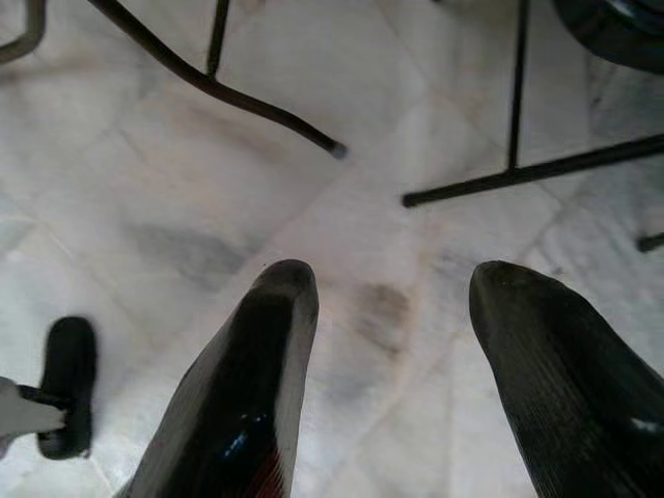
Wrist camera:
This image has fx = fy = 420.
Can you tell how far the spot at (31, 297) is from the camera? A rough figure will do.
around 64 centimetres
what is distance of the spot at (60, 347) to the camera
A rough figure will do.
around 60 centimetres
distance camera the spot at (88, 295)
A rough figure will do.
around 65 centimetres
Say whether the spot at (324, 253) is located less than 140 centimetres from the camera that shot this.
yes
Which is nearer in depth, the spot at (48, 424) or the spot at (145, 349)?
the spot at (48, 424)
Can you tell how far the spot at (404, 325) is from the camera? A rough figure will do.
around 67 centimetres
Tell me the distance between the spot at (31, 297) and the spot at (145, 349). A rough figure will do.
around 19 centimetres
